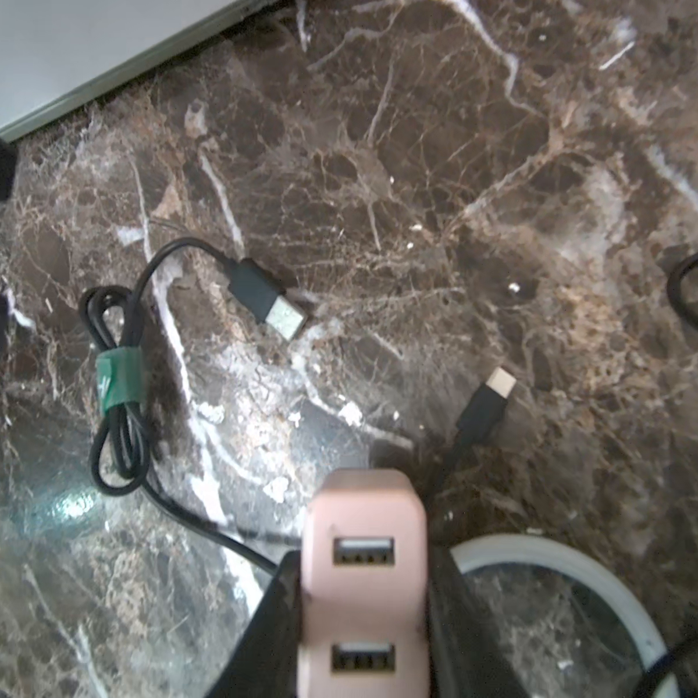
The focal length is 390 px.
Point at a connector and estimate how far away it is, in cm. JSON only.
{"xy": [253, 287], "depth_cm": 15.1}
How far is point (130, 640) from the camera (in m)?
0.158
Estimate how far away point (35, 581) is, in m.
0.172
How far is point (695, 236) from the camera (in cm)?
12.1
